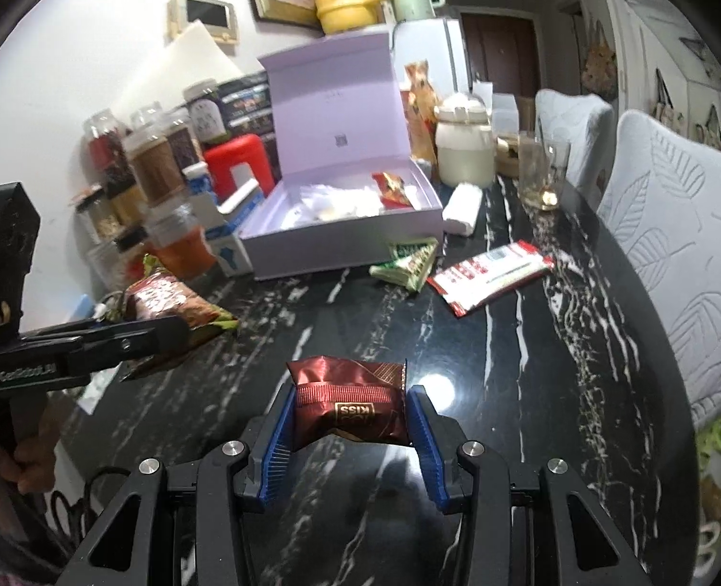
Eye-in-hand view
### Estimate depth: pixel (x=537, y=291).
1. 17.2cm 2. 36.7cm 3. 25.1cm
3.

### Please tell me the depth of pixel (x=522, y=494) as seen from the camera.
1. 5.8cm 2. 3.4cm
1.

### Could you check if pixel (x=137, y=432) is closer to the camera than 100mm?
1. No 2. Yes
1.

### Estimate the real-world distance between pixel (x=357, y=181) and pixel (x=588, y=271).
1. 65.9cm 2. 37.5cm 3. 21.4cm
2.

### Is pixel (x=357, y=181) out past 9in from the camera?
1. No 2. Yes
2.

